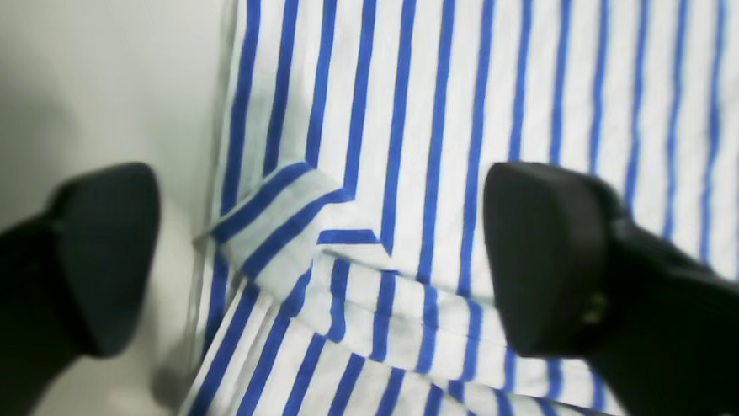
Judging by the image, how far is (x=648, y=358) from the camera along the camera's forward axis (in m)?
0.068

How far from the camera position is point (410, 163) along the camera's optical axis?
0.194 m

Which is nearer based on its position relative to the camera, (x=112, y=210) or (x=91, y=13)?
(x=112, y=210)

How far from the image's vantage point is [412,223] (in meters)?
0.193

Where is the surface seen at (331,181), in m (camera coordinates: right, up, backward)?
(-0.016, 0.011, -0.188)

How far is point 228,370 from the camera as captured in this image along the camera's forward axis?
0.180 metres

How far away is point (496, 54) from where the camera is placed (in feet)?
0.665

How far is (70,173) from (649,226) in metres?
0.245

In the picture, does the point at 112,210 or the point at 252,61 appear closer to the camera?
the point at 112,210

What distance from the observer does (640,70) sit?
21.2 centimetres

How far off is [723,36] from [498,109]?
0.363 feet

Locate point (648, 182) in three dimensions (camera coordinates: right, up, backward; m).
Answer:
(0.120, 0.011, -0.209)

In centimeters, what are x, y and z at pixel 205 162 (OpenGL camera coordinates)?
(-6.8, 1.9, -18.5)

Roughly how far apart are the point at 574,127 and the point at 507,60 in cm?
4.1

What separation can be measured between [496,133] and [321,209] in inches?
3.22

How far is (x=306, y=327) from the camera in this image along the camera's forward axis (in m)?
0.184

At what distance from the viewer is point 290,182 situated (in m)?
0.186

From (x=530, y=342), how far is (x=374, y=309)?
11.1 cm

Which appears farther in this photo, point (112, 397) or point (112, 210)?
point (112, 397)

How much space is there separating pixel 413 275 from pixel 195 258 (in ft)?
0.295

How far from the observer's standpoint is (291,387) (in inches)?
7.23
